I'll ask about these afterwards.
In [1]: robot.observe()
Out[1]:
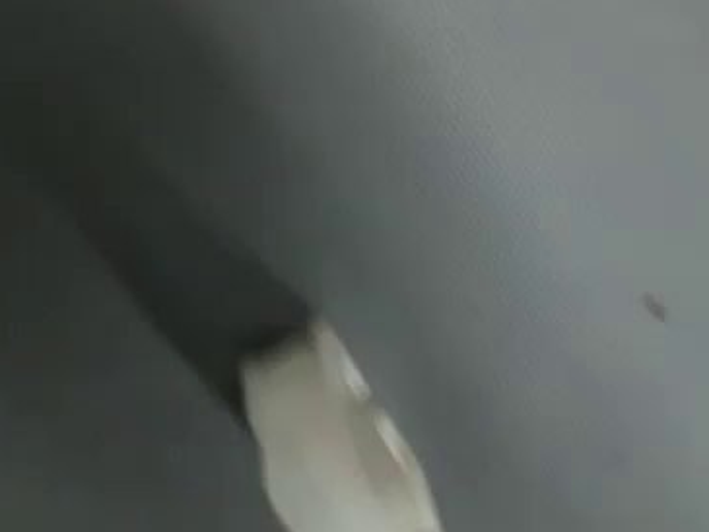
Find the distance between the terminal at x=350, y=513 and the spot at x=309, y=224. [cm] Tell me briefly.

Best guess: 3.2 cm.

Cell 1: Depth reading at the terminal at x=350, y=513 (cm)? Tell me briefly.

I'd say 12.5 cm.

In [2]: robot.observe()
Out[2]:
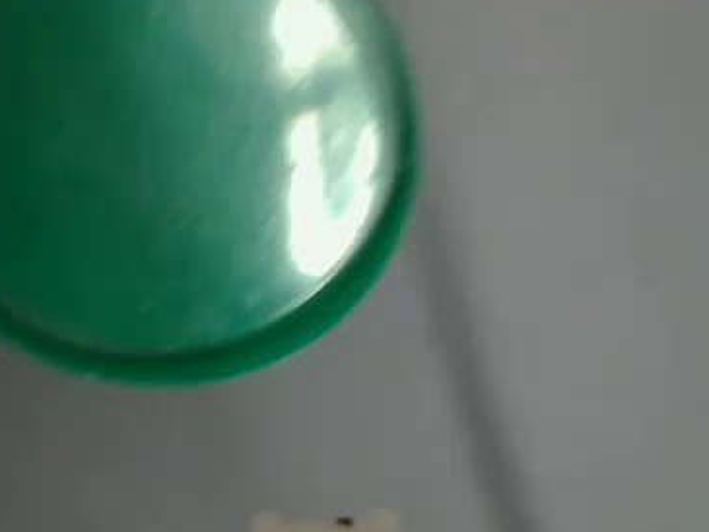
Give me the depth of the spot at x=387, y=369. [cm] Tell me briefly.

Depth: 22.1 cm.

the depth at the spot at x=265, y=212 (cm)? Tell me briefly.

It's roughly 20.1 cm from the lens.

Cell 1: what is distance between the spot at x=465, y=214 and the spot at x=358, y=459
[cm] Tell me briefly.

Close to 3.1 cm.

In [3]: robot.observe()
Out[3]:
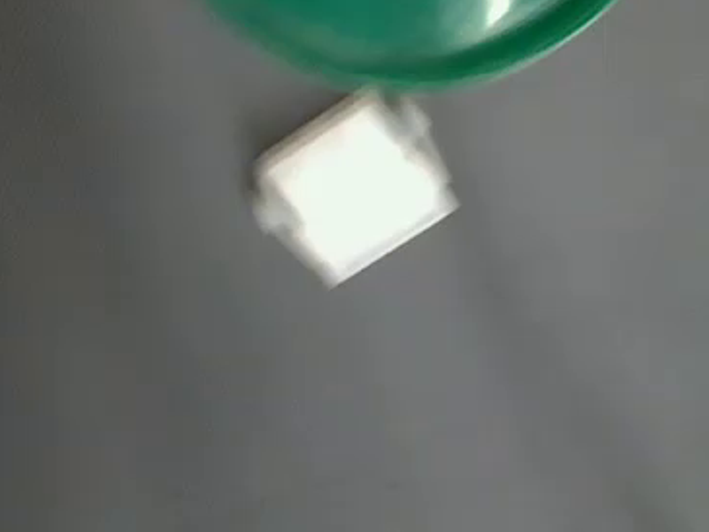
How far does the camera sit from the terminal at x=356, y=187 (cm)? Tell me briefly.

20.0 cm from the camera.

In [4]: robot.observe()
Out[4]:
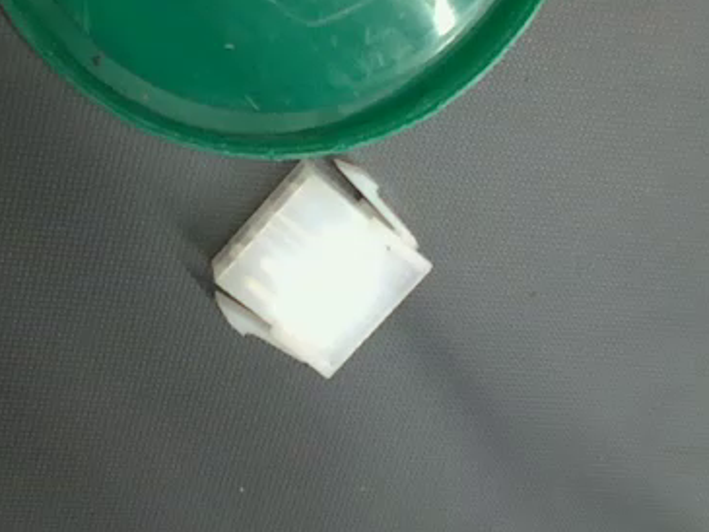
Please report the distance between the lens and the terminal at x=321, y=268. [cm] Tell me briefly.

18.0 cm, roughly.

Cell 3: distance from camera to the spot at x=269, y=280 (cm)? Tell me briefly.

Roughly 21.4 cm.

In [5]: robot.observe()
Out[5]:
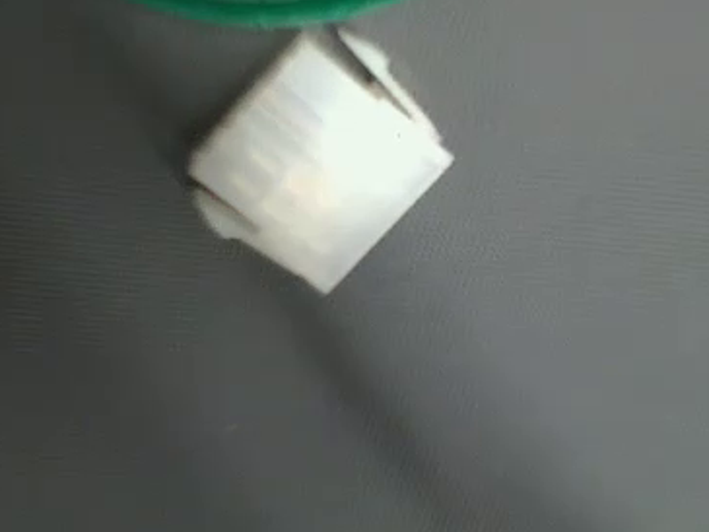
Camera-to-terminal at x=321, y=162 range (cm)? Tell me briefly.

It's 15.1 cm away.

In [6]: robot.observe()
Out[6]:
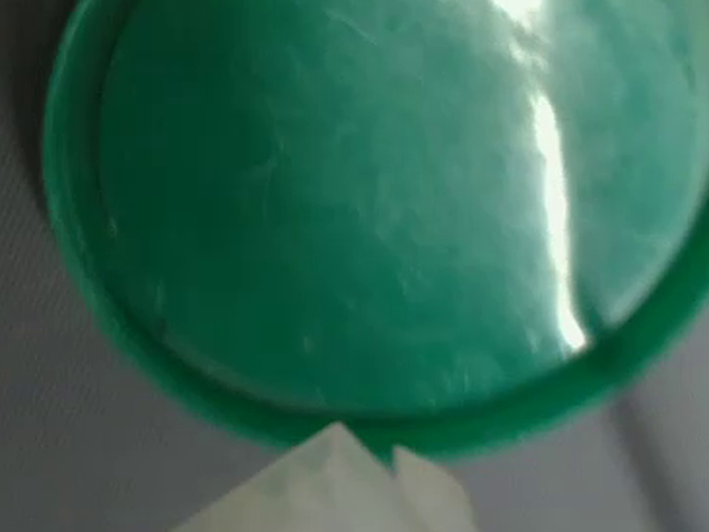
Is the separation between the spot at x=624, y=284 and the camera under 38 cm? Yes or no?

yes

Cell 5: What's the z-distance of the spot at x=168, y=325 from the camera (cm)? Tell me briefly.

16.6 cm from the camera.

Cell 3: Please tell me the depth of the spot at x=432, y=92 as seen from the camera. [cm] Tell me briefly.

Depth: 20.3 cm.

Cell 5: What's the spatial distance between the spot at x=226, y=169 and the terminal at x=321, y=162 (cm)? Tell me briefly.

Straight line: 1.2 cm.

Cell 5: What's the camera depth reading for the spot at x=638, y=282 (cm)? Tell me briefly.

17.0 cm, roughly.

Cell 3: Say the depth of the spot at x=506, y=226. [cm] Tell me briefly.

Roughly 21.7 cm from the viewpoint.

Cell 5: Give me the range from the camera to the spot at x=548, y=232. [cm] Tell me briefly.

Close to 16.6 cm.

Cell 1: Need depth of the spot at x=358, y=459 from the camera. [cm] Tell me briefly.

It's 12.5 cm away.

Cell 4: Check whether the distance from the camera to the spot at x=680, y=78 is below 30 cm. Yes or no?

yes

